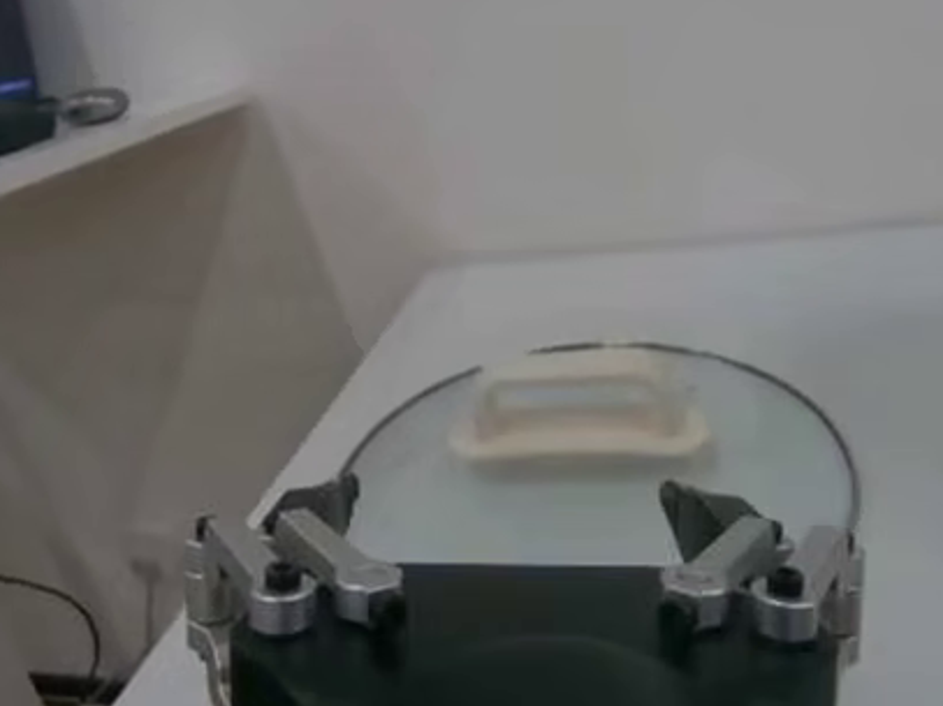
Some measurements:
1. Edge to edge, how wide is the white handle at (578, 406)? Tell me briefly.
5.3 cm, roughly.
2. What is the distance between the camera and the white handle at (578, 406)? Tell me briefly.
The camera is 40.7 cm from the white handle at (578, 406).
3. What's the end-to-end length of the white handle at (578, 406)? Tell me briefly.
Looks like 11.3 cm.
